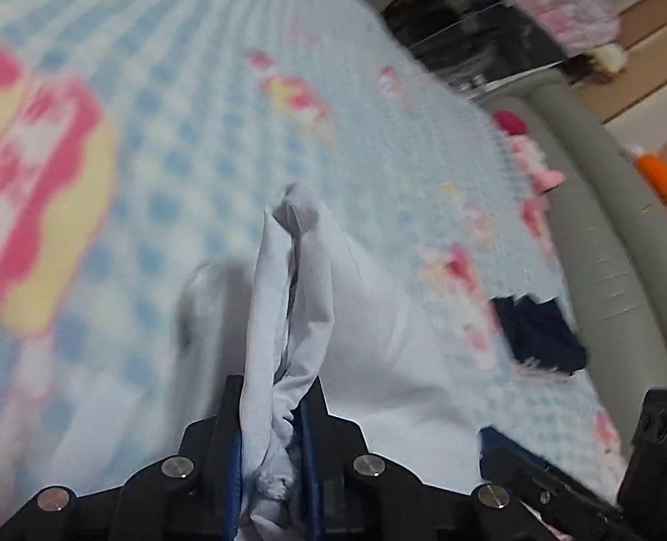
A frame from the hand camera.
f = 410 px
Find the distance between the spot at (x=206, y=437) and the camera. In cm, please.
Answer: 9.0 cm or so.
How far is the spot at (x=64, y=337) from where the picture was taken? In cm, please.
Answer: Roughly 11.1 cm from the viewpoint.
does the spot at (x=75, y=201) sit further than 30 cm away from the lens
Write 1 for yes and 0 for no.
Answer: 0
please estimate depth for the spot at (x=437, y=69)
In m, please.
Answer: 2.050 m from the camera.
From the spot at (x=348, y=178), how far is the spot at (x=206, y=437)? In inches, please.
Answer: About 12.3 in apart.
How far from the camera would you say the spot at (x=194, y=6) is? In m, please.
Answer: Looks like 0.325 m.
